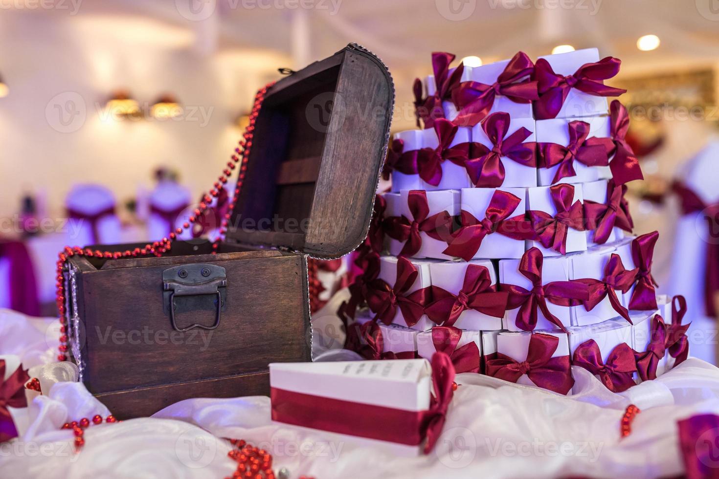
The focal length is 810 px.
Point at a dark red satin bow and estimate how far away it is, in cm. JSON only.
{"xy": [439, 398], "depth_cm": 55.9}
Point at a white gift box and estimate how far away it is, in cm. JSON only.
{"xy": [350, 389], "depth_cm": 53.9}
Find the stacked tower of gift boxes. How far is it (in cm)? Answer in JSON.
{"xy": [515, 232], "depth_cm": 64.8}
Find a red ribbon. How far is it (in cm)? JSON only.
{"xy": [371, 413], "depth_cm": 53.5}
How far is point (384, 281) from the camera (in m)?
0.707
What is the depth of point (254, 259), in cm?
64.6
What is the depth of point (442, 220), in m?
0.671
